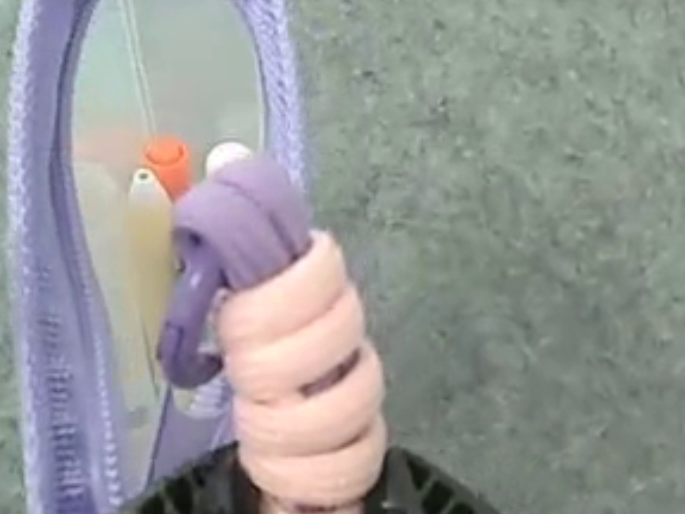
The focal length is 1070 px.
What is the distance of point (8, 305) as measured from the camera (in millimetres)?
355

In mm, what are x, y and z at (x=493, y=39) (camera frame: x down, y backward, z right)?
(-81, -402, 56)

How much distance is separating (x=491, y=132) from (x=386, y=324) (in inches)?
3.28

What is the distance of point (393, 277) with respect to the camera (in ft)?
1.202

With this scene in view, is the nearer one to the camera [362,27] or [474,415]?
[474,415]

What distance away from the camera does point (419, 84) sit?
15.47 inches

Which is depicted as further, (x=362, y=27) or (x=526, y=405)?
(x=362, y=27)

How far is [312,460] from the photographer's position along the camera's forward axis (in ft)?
0.392

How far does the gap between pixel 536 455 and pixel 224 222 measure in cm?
26.0

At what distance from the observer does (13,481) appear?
0.335 meters

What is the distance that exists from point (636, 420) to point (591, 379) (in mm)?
20

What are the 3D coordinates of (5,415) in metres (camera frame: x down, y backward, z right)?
(0.050, -0.342, -0.106)

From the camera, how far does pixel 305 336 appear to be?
11.4 centimetres

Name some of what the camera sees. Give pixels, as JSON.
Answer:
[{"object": "pink coiled cord", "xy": [305, 367]}]

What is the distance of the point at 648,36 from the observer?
40.7cm

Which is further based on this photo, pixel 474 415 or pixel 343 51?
pixel 343 51

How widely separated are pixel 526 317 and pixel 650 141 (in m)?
0.085

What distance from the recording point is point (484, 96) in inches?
15.46
